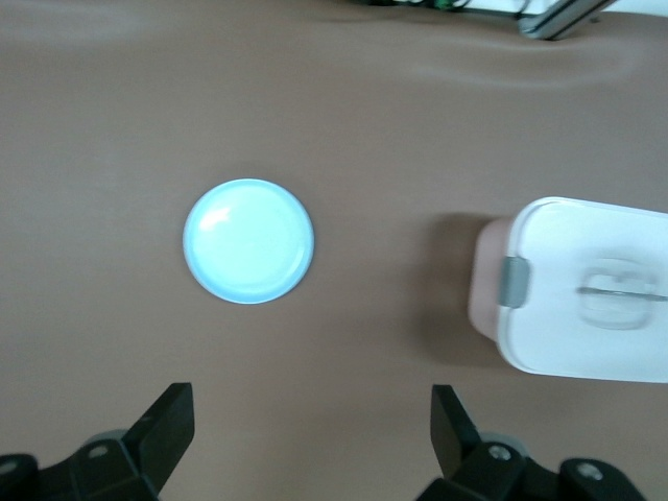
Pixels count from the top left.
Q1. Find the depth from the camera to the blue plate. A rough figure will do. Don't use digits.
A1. Six hundred thirteen millimetres

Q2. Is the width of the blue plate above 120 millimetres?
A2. Yep

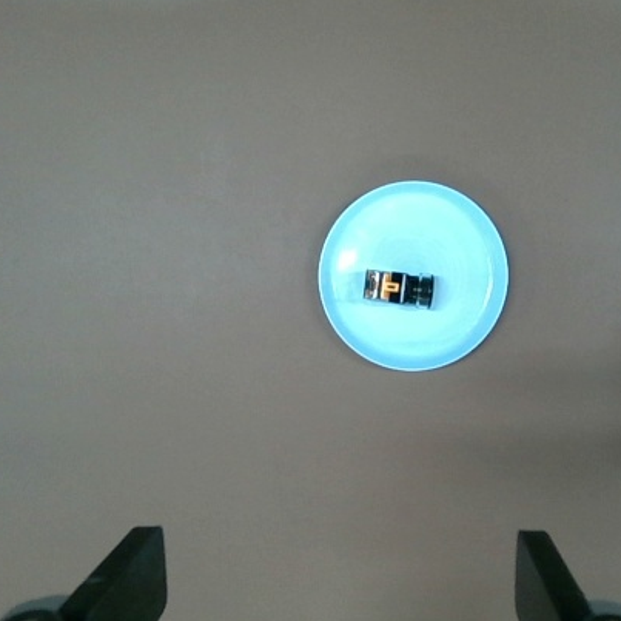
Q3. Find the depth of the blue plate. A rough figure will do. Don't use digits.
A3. Five hundred ninety-eight millimetres

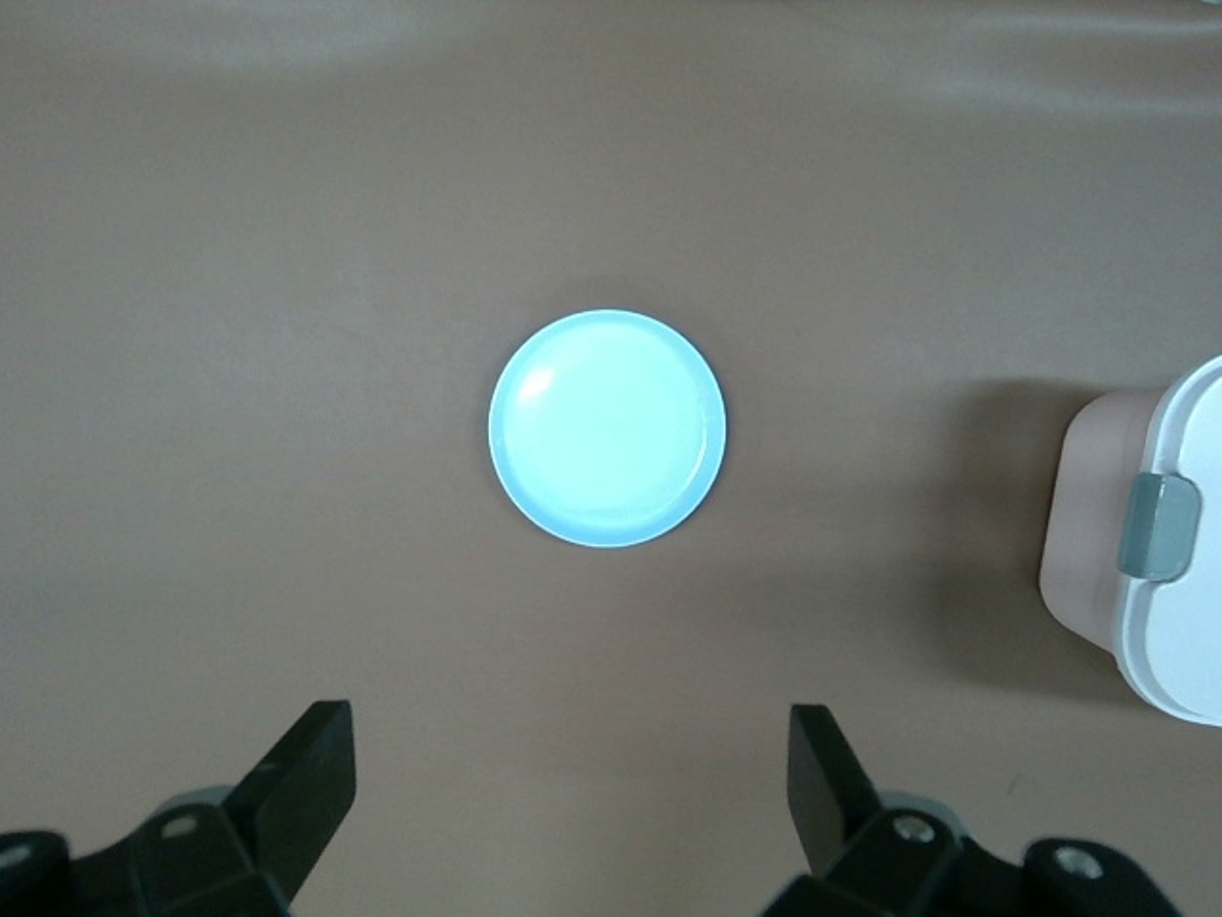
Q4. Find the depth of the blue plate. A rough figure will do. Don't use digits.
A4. Five hundred ninety-three millimetres

